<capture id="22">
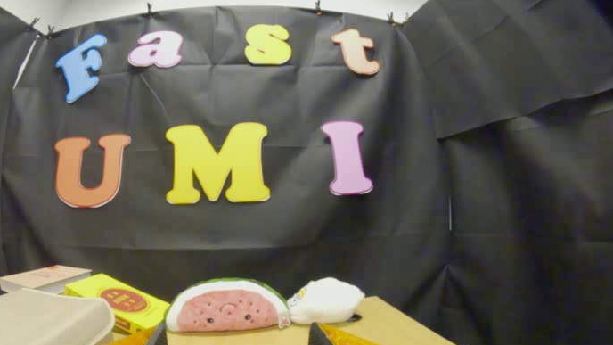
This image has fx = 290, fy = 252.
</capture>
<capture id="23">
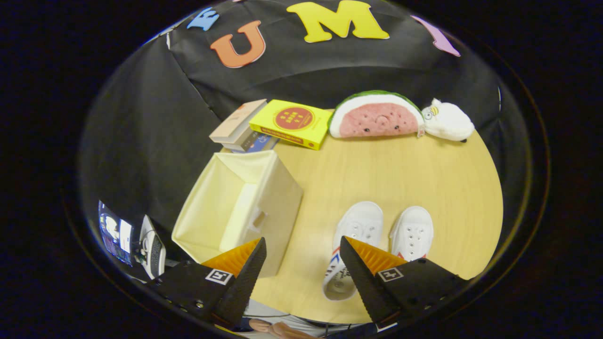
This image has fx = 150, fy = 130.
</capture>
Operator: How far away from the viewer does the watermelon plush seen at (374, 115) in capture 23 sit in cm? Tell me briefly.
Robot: It's 35.6 cm away.
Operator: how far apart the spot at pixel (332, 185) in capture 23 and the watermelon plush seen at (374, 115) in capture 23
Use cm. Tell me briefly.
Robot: Just about 24.7 cm.
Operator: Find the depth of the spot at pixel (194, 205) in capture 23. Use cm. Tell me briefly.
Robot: Roughly 28.5 cm from the viewpoint.
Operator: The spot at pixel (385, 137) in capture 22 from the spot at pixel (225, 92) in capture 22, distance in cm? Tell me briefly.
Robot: 65.2 cm or so.
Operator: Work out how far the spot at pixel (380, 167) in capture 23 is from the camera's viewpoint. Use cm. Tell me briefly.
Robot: It's 35.2 cm away.
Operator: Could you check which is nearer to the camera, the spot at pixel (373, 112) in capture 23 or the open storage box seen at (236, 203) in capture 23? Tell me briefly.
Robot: That would be the spot at pixel (373, 112) in capture 23.
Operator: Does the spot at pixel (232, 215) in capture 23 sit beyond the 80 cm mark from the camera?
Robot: No.
